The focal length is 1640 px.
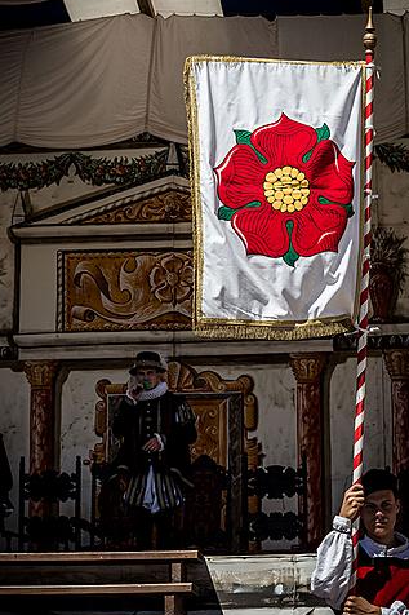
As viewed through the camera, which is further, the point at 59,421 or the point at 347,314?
the point at 59,421

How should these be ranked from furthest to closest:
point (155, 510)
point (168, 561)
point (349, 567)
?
point (155, 510) → point (168, 561) → point (349, 567)

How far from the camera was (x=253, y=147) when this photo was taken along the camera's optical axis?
7.75 metres

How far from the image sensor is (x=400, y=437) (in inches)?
478

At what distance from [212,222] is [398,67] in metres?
3.43

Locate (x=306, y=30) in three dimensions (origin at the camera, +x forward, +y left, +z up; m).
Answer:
(10.91, -0.68, 1.84)

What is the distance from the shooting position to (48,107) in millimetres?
11086

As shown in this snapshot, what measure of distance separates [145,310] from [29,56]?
241 cm

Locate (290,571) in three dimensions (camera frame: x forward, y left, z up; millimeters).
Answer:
(8797, -462, -1410)

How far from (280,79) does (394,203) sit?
16.0 ft

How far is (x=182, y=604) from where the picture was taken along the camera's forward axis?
8.51m

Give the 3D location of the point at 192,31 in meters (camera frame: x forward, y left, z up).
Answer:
(11.12, 0.08, 1.87)

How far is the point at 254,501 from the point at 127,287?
194cm

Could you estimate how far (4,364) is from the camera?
1280cm

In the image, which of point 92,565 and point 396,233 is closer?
point 92,565

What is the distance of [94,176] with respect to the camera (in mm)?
13006

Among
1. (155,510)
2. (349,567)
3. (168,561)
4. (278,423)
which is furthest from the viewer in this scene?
(278,423)

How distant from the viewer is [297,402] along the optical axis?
1244cm

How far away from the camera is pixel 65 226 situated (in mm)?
12909

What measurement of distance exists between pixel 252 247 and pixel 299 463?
4.85 meters

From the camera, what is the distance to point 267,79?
7.83 meters

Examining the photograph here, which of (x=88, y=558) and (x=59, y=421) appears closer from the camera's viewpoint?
(x=88, y=558)

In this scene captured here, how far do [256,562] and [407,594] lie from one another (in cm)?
161
